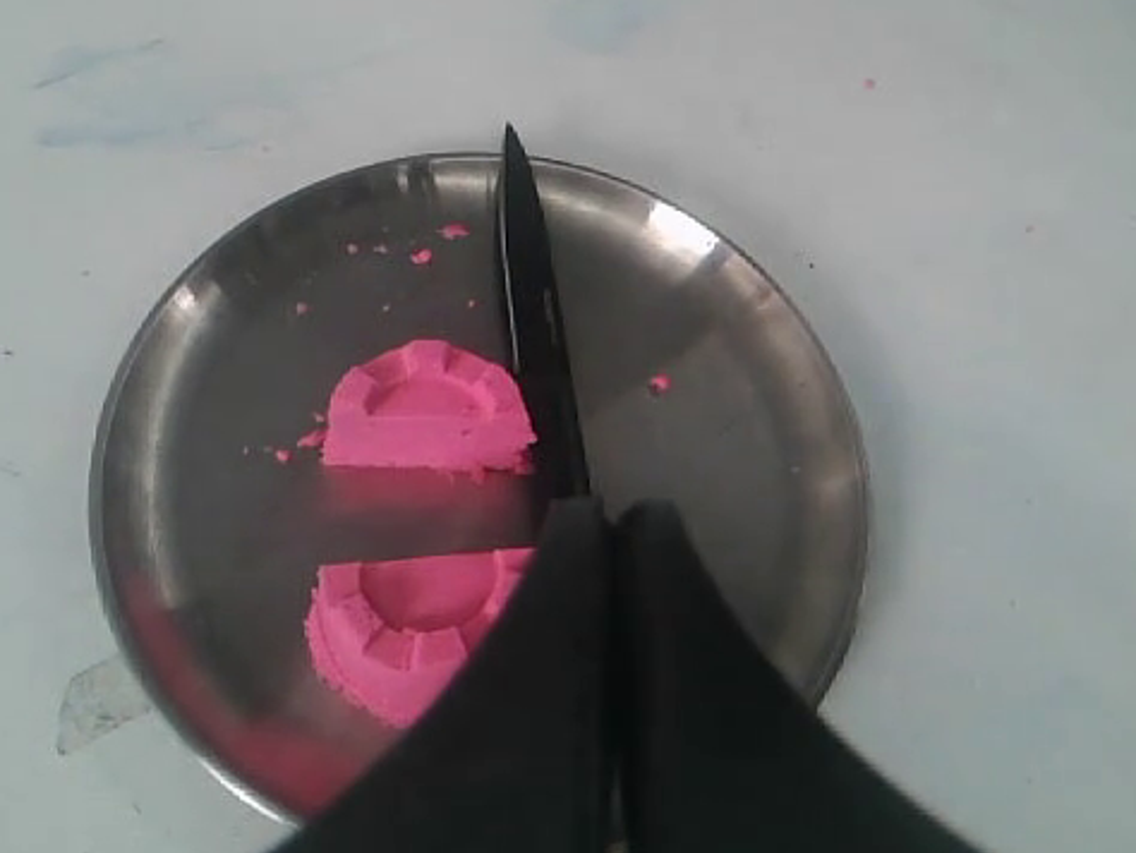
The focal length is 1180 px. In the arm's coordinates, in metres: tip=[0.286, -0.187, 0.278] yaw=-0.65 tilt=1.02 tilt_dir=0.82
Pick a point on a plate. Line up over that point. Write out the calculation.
Plate: pixel (712, 403)
Where the gripper would land: below the picture
Gap right in the picture ≈ 0.085 m
Gap up in the picture ≈ 0.184 m
Picture right, in the arm's axes = (cos(yaw), sin(yaw)) = (cos(-0.65), sin(-0.65)) = (0.796, -0.605)
Picture up, in the arm's axes = (-sin(yaw), cos(yaw)) = (0.605, 0.796)
Move = gap right × picture right + gap up × picture up = 0.085 × (0.796, -0.605) + 0.184 × (0.605, 0.796) = (0.179, 0.095) m
Goal = tip + move = (0.286, -0.187) + (0.179, 0.095) = (0.465, -0.092) m
Length of the move = √(0.179² + 0.095²) = 0.203 m
Lined up already (within 0.02 m)? 0.203 ≥ 0.02, so no
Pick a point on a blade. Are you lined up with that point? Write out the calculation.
Blade: pixel (538, 336)
Where the gripper would land: below the picture
Gap right in the picture ≈ 0.016 m
Gap up in the picture ≈ 0.205 m
Picture right, in the arm's axes = (cos(yaw), sin(yaw)) = (cos(-0.65), sin(-0.65)) = (0.796, -0.605)
Picture up, in the arm's axes = (-sin(yaw), cos(yaw)) = (0.605, 0.796)
Move = gap right × picture right + gap up × picture up = 0.016 × (0.796, -0.605) + 0.205 × (0.605, 0.796) = (0.137, 0.153) m
Goal = tip + move = (0.286, -0.187) + (0.137, 0.153) = (0.423, -0.034) m
Length of the move = √(0.137² + 0.153²) = 0.205 m
Lined up (within 0.02 m)? 0.205 ≥ 0.02, so no
